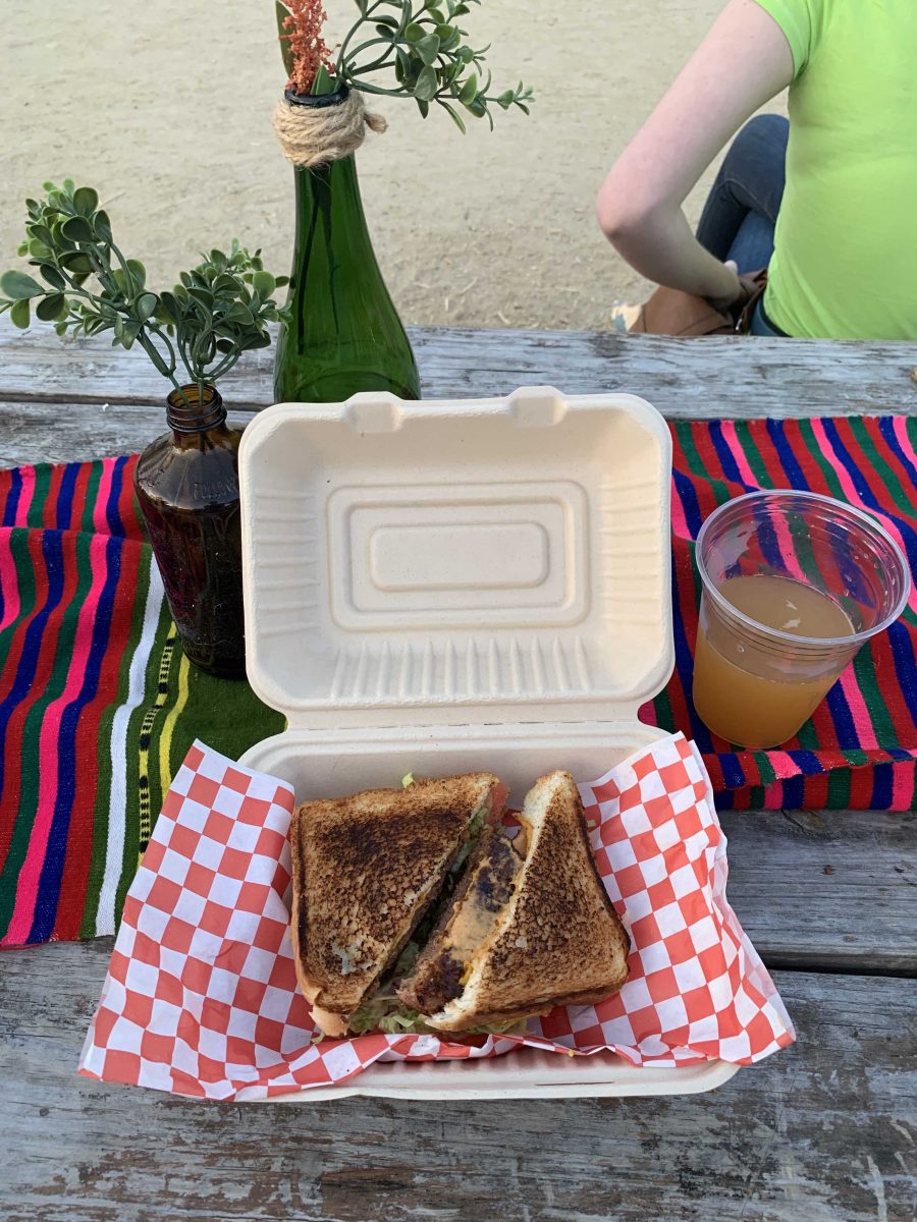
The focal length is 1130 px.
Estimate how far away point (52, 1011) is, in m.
0.543
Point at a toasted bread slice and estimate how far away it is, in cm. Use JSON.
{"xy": [371, 880], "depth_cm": 54.7}
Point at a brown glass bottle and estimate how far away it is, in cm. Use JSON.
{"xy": [197, 528], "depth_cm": 58.6}
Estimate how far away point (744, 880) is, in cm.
58.7
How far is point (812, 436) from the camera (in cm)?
82.2
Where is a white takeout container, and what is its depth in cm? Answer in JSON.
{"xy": [459, 625], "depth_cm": 60.9}
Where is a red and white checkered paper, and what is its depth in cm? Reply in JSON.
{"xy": [261, 1018], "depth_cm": 52.3}
